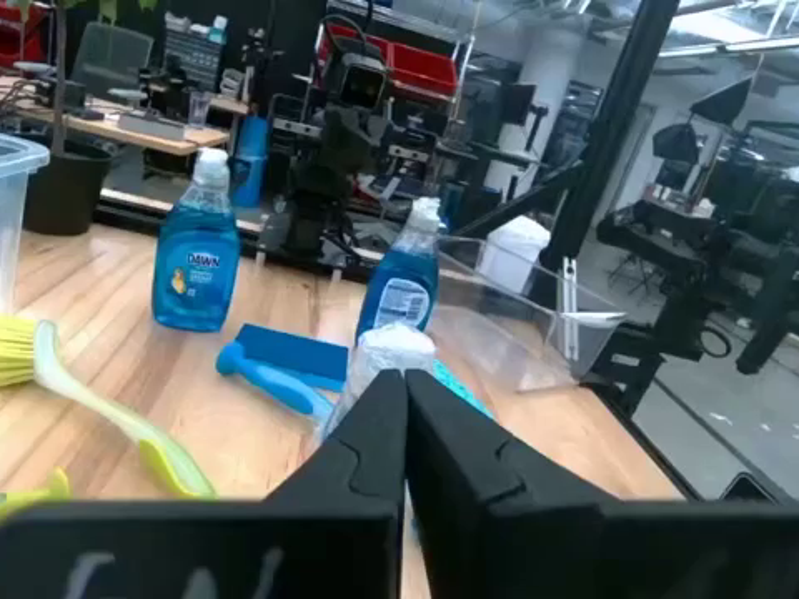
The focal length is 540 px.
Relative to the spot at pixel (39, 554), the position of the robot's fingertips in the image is higher.
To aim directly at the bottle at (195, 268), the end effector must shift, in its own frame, down.
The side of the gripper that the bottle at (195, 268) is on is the left.
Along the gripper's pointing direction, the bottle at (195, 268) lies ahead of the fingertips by 37.2 cm.
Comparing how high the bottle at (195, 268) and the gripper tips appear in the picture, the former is higher.
